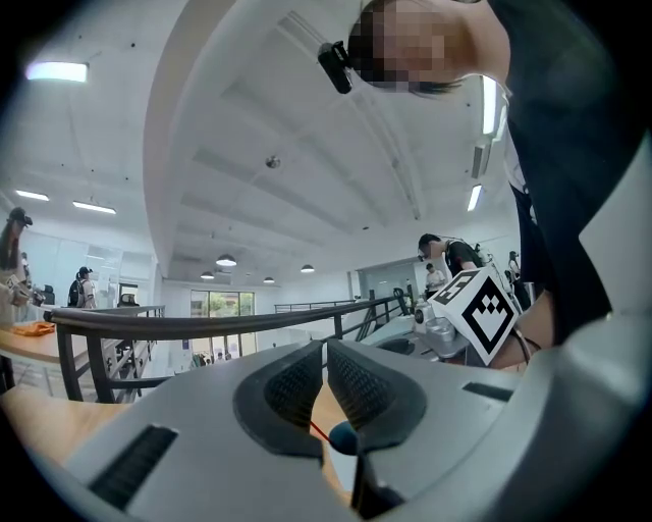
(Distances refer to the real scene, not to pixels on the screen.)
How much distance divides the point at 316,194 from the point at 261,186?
140.6 cm

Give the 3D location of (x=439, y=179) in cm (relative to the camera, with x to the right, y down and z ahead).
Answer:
(289.1, -206.8, 313.9)

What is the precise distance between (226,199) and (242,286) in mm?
4839

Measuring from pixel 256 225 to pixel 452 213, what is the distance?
657.8 centimetres

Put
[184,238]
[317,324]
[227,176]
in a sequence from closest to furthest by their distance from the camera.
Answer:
[227,176], [184,238], [317,324]

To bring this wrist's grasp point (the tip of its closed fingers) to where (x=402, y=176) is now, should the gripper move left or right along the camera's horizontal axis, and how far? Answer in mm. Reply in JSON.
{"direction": "right", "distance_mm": 1713}

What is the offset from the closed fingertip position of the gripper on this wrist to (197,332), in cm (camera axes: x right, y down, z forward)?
(-54.4, 24.6, 39.0)

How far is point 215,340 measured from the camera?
666.4 cm

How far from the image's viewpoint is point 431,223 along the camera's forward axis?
4.663 m

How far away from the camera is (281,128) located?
6.633ft

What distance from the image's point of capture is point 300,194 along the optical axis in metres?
3.836

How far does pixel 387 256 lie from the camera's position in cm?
553.7

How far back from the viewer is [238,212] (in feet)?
13.561

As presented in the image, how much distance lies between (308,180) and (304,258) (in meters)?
4.731

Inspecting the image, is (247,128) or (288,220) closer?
(247,128)

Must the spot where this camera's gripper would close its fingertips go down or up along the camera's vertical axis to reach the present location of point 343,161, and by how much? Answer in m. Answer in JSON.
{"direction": "up", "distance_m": 2.113}

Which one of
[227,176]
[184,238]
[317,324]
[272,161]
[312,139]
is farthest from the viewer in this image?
[317,324]

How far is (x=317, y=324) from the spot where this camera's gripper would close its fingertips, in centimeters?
794.3

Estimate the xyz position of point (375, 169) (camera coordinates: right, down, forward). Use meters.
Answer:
(1.115, -2.058, 3.092)

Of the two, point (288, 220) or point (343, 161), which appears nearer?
point (343, 161)

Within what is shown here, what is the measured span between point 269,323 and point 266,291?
26.185 ft

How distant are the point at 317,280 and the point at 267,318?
6443 mm

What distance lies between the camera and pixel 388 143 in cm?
222.0

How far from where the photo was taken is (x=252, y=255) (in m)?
6.817

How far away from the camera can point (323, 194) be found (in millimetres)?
3911

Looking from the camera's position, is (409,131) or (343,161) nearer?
(409,131)

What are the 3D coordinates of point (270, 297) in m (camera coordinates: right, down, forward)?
(-3.022, 1.975, 8.062)
